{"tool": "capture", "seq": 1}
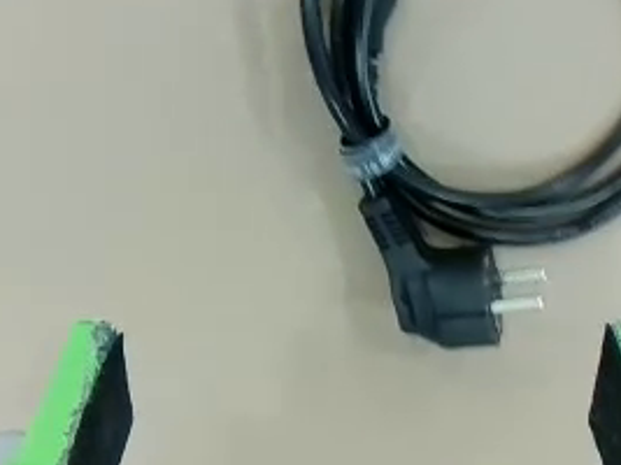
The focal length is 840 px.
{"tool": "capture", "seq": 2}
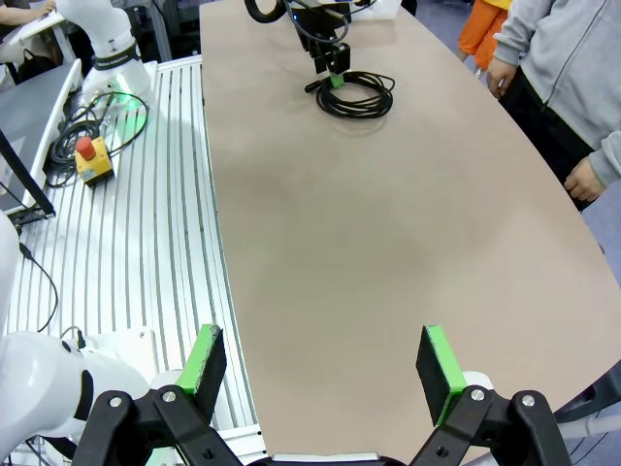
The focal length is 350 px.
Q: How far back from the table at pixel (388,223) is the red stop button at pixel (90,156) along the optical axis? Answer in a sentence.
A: Behind the table at pixel (388,223), at a greater camera distance, sits the red stop button at pixel (90,156), by 152 mm.
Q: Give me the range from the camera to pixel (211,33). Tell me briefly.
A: The photo places pixel (211,33) at a depth of 736 mm.
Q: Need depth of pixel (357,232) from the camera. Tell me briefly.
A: The distance from the camera to pixel (357,232) is 461 mm.
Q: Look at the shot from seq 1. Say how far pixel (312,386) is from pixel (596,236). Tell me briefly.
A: distance from pixel (312,386) to pixel (596,236) is roughly 126 mm
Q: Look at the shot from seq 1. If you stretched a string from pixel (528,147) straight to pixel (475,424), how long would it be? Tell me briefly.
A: The estimated distance from pixel (475,424) to pixel (528,147) is 115 mm.
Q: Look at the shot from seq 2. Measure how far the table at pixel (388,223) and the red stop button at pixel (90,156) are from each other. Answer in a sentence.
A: The segment joining the table at pixel (388,223) and the red stop button at pixel (90,156) has a length of 611 mm.
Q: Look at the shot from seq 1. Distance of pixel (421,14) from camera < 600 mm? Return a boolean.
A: True
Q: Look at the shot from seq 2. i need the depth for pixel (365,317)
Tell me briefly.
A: The camera is separated from pixel (365,317) by 403 mm.
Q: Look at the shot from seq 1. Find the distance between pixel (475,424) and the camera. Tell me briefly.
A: In camera coordinates, pixel (475,424) has a depth of 335 mm.
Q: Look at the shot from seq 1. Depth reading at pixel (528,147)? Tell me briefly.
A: Pixel (528,147) is at a depth of 307 mm.
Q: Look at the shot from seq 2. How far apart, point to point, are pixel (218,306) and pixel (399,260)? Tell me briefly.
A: Pixel (218,306) and pixel (399,260) are 297 mm apart.
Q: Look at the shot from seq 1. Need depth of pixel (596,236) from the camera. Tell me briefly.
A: The camera sees pixel (596,236) at a depth of 321 mm.
